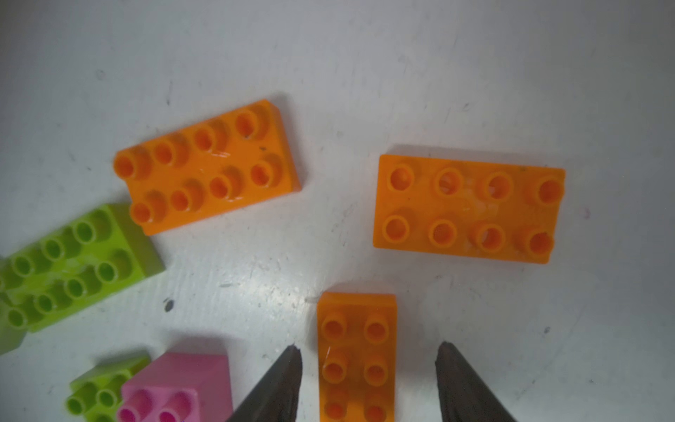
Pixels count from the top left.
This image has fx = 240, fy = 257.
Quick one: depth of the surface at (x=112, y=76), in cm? Maybe 9.2 centimetres.
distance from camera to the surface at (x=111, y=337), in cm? Maybe 10.6 centimetres.
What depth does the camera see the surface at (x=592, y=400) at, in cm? Estimated at 9.3 centimetres.
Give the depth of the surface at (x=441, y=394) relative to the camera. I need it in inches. I'd say 3.3 inches.
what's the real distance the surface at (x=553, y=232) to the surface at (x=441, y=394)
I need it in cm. The distance is about 6.5 centimetres.
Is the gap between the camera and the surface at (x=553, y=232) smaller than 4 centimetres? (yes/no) no
